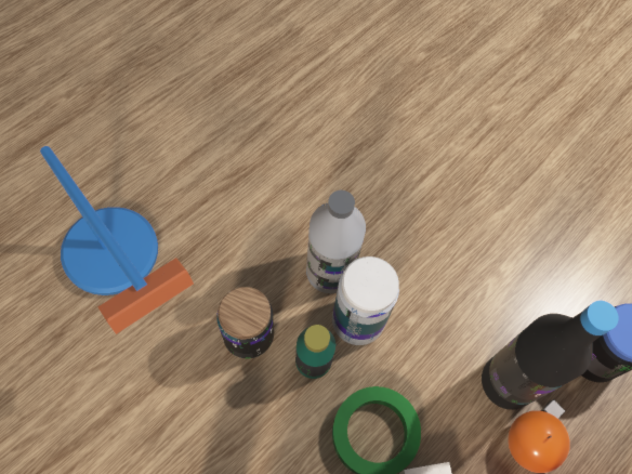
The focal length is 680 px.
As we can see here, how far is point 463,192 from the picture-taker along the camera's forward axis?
1.021 meters

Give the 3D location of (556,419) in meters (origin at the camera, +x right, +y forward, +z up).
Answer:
(0.300, 0.832, -0.228)

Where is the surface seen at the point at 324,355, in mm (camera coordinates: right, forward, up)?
(10, 817, -143)

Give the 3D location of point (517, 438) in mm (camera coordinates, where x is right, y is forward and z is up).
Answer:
(249, 825, -249)

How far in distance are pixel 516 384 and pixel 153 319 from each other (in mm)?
479

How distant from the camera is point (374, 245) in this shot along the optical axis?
980 mm

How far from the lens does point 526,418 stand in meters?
0.833

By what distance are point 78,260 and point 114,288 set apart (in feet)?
0.212

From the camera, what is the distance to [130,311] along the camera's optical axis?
67.9 centimetres

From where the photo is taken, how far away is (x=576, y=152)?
105.8 cm

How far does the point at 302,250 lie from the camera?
38.27 inches

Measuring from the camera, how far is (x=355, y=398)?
86.6 centimetres

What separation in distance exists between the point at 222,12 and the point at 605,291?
75.4 cm

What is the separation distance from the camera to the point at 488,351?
92.2 cm

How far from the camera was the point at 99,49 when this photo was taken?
109.8 centimetres
